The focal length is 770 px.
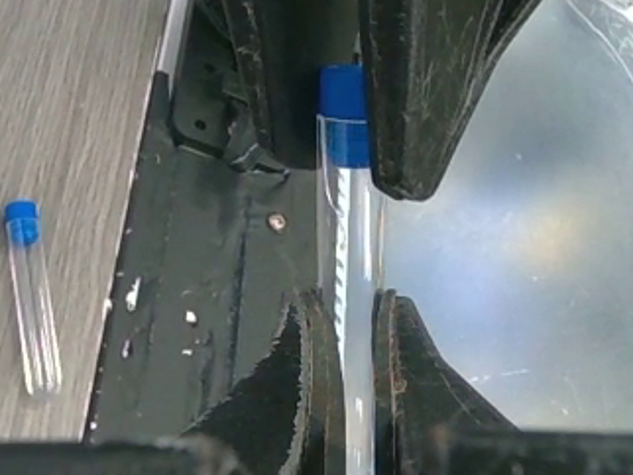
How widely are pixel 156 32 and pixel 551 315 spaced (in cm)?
30.6

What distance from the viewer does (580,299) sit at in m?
0.53

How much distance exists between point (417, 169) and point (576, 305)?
0.44 metres

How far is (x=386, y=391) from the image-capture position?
0.09 metres

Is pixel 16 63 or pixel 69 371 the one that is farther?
pixel 16 63

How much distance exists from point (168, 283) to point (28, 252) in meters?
0.06

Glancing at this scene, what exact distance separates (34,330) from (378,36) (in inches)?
10.01

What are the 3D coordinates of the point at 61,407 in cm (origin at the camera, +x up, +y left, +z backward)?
(-6.8, 10.2, -32.0)

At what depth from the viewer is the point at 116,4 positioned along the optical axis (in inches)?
16.73

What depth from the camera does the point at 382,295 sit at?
5.39 inches

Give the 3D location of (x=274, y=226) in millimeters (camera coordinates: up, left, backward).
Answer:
(6, 22, -411)

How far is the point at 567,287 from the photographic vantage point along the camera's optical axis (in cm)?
52.9

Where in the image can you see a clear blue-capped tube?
(360, 211)

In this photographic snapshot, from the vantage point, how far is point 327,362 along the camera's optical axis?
0.345 ft

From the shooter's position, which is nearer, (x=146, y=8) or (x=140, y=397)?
(x=140, y=397)

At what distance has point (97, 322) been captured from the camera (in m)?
0.34

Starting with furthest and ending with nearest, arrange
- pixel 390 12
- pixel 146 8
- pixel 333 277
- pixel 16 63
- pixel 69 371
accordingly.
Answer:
pixel 146 8 → pixel 16 63 → pixel 69 371 → pixel 333 277 → pixel 390 12

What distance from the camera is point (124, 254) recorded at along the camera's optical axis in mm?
363
